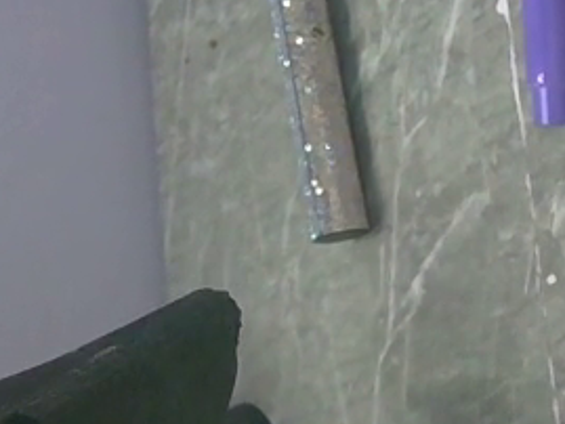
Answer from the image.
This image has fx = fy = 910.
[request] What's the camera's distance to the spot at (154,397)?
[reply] about 12.5 centimeters
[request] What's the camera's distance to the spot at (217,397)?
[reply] about 14.8 centimeters
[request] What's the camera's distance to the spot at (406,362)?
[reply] about 60.3 centimeters
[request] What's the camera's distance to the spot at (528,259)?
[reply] about 49.9 centimeters
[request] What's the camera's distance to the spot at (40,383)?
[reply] about 11.0 centimeters
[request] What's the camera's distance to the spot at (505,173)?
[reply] about 51.5 centimeters
